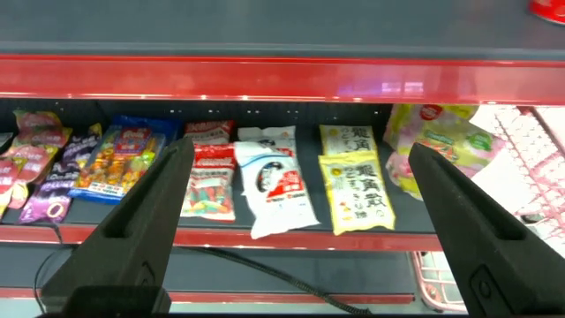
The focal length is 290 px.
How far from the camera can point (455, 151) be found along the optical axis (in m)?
0.471

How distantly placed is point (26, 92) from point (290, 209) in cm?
37.6

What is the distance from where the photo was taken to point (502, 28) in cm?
24.6

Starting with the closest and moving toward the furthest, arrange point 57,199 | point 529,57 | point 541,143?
point 529,57
point 541,143
point 57,199

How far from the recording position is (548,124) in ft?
1.425

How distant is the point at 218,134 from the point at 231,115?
0.056m

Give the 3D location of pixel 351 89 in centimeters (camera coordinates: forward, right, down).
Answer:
(24.3, 5.8, -6.2)

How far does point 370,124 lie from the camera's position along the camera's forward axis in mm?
654

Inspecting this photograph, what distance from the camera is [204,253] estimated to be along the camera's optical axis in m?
0.825

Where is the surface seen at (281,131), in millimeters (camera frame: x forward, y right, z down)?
(636, -2, -72)

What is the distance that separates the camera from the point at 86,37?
246 mm

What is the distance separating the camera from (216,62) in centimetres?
23.7

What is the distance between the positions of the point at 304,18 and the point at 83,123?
63.1 cm

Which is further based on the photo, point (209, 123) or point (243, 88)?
point (209, 123)

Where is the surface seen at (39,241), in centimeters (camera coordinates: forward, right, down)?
(55.4, -46.3, 14.6)

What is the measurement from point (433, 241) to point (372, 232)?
0.115 meters

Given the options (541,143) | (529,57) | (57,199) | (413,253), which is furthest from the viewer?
(413,253)

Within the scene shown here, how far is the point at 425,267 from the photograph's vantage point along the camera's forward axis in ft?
2.703

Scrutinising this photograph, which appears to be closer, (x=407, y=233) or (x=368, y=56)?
(x=368, y=56)

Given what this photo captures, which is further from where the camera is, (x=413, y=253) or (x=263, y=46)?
(x=413, y=253)

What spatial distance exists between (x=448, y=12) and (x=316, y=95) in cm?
14.8

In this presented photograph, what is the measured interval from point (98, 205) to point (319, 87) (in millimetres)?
507

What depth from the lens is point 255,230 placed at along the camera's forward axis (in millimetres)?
497
